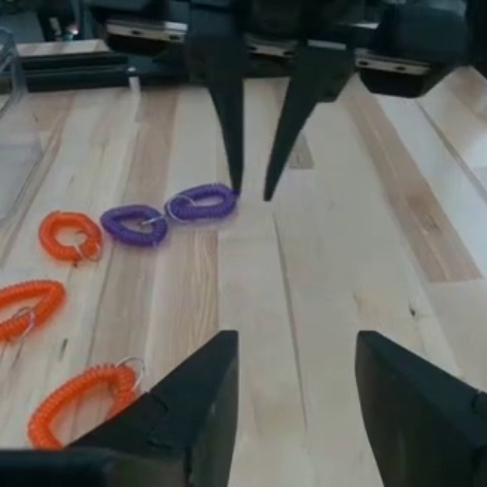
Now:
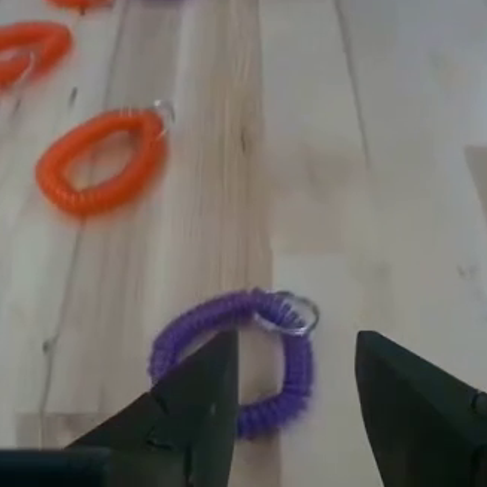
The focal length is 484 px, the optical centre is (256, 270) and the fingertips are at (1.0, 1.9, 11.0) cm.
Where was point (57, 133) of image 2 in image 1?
[48, 384]
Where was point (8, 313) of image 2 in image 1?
out of view
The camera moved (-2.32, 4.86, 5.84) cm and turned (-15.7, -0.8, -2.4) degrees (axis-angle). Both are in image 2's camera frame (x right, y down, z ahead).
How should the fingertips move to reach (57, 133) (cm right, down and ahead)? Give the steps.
Same point in image 1: (48, 384)
Lens distortion: small
With the camera's turn undone = (48, 384) rotated by (15.7, 0.8, 2.4) degrees = (59, 241)
Parallax in y = 241 - 133 = 108 px
Pixels from centre = 241 - 270 = -29 px
Depth = (focal length × move down - pixels from centre × move ahead) / parallax = (484 × 4.86 - (-29) × 5.84) / 108 = (2352.24 - (-169.36)) / 108 = 2521.6 / 108 = 23.3 cm
Right of the camera ≈ -9.7 cm
Down from the camera ≈ -6.7 cm
Offset = (right, down, depth) - fingertips = (-9.7, -6.7, 23.3) - (1.0, 1.9, 11.0) = (-10.7, -8.6, 12.3) cm
Between the fingers? no
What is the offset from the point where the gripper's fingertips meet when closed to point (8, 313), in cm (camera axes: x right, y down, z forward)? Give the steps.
Same point in image 1: out of view, so can't triangulate
Depth by eye ≈ 18.1 cm
Right of the camera = (x - centre x) × depth / focal length = (8 - 256) × 18.1 / 484 = -9.3 cm
Down from the camera = (y - centre y) × depth / focal length = (313 - 270) × 18.1 / 484 = 1.6 cm
Offset = (right, down, depth) - fingertips = (-9.3, 1.6, 18.1) - (1.0, 1.9, 11.0) = (-10.3, -0.3, 7.1) cm
Between the fingers? no
